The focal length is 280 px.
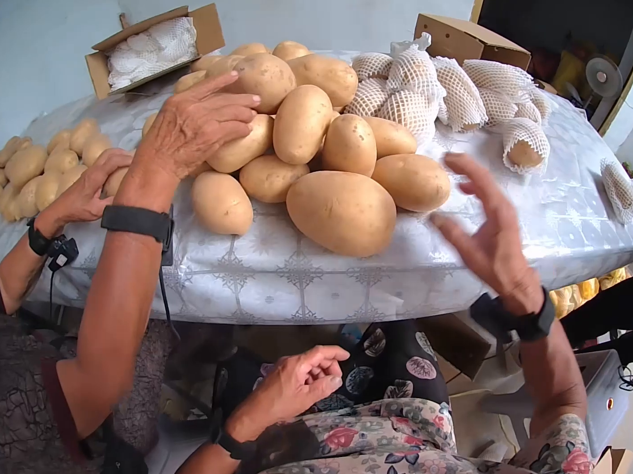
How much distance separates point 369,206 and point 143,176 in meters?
0.215

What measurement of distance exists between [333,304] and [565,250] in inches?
15.48

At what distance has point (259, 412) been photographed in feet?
0.807

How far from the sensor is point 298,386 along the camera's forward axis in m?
0.271

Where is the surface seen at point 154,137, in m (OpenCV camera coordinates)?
(-0.157, -0.096, 0.219)

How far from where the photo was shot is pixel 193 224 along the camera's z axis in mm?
353

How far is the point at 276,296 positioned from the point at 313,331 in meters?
0.682

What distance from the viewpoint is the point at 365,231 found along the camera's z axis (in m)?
0.262

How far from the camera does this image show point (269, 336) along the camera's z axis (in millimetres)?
996

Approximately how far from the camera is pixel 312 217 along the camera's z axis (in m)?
0.279

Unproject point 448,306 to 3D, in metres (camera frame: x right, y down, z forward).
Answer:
(0.192, 0.100, 0.358)

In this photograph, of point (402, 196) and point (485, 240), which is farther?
point (402, 196)

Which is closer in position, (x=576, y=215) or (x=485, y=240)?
(x=485, y=240)

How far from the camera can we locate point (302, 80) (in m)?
0.350

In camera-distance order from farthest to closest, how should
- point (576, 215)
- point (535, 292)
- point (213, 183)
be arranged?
1. point (576, 215)
2. point (213, 183)
3. point (535, 292)

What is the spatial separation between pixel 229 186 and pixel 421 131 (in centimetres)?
30.0

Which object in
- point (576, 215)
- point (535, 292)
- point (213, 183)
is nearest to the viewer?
point (535, 292)

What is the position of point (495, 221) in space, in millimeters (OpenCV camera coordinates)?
(147, -14, 193)

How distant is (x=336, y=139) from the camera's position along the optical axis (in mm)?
290

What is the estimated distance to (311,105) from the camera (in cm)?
28.8

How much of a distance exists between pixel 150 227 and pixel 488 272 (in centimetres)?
30.1

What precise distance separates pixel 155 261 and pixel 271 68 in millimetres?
252
